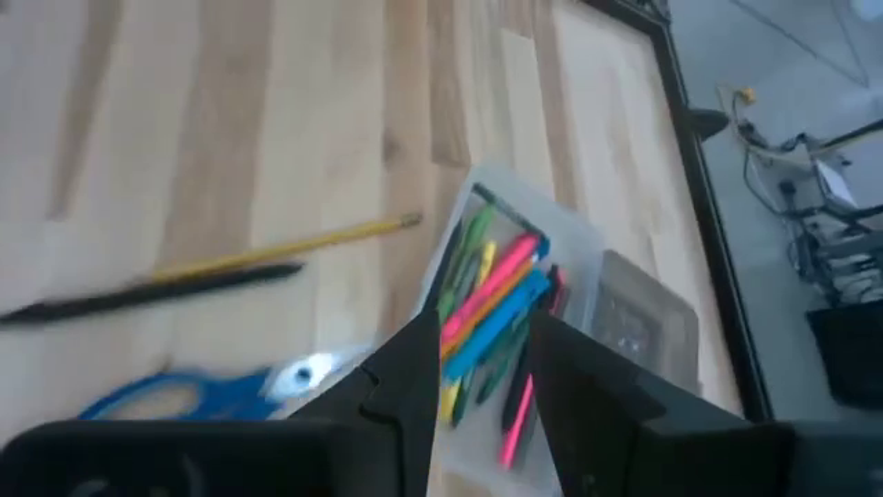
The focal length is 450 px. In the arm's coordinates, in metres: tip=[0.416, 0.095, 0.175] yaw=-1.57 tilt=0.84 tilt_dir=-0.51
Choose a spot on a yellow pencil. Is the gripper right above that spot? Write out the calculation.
Yellow pencil: pixel (373, 228)
Spot straight below the gripper: (307, 378)
Offset right in the image ≈ 0.035 m
Offset up in the image ≈ 0.105 m
Image right, in the arm's axes = (cos(yaw), sin(yaw)) = (cos(-1.57), sin(-1.57)) = (0.001, -1.000)
Image up, in the arm's axes = (-sin(yaw), cos(yaw)) = (1.000, 0.001)
Move = offset right × image right + offset up × image up = 0.035 × (0.001, -1.000) + 0.105 × (1.000, 0.001) = (0.105, -0.035) m
Goal = tip + move = (0.416, 0.095) + (0.105, -0.035) = (0.521, 0.060) m
Distance to move = √(0.105² + (-0.035)²) = 0.111 m
Lined up (within 0.02 m)? 0.111 ≥ 0.02, so no
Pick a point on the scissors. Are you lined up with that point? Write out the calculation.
Scissors: pixel (243, 399)
Spot straight below the gripper: (307, 378)
Offset right in the image ≈ -0.034 m
Offset up in the image ≈ -0.013 m
Image right, in the arm's axes = (cos(yaw), sin(yaw)) = (cos(-1.57), sin(-1.57)) = (0.001, -1.000)
Image up, in the arm's axes = (-sin(yaw), cos(yaw)) = (1.000, 0.001)
Move = offset right × image right + offset up × image up = -0.034 × (0.001, -1.000) + (-0.013) × (1.000, 0.001) = (-0.013, 0.034) m
Goal = tip + move = (0.416, 0.095) + (-0.013, 0.034) = (0.403, 0.129) m
Distance to move = √((-0.013)² + 0.034²) = 0.036 m
Lined up (within 0.02 m)? 0.036 ≥ 0.02, so no
